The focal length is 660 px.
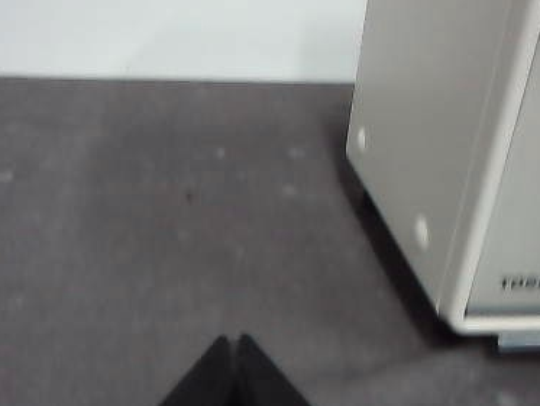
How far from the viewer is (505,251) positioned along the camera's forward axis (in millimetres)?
304

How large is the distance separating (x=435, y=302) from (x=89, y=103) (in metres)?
0.422

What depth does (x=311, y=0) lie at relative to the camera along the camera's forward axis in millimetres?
680

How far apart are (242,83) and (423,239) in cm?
41.6

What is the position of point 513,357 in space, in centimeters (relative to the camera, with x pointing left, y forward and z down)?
(-12.6, 35.1, 8.0)

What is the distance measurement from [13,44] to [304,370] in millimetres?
497

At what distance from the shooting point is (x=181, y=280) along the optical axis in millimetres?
386

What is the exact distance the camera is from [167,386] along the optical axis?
12.22 inches

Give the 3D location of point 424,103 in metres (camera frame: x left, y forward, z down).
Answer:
(-0.079, 0.339, -0.051)

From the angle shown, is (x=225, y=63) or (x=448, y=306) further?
(x=225, y=63)

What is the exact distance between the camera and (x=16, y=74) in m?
0.674

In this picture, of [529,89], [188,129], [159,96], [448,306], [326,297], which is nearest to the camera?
[529,89]

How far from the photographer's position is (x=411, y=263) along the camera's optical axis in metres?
0.359

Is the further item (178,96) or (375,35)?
(178,96)

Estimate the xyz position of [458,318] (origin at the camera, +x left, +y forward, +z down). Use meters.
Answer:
(-0.089, 0.319, 0.055)

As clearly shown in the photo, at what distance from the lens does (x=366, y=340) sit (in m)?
0.353

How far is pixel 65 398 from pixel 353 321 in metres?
0.157

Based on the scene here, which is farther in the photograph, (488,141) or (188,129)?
(188,129)

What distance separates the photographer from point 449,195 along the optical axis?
31.2cm

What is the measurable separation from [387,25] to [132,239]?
207mm

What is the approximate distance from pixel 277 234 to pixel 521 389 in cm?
17.6

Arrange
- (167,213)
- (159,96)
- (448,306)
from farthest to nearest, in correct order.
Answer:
(159,96)
(167,213)
(448,306)

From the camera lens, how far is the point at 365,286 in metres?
0.395
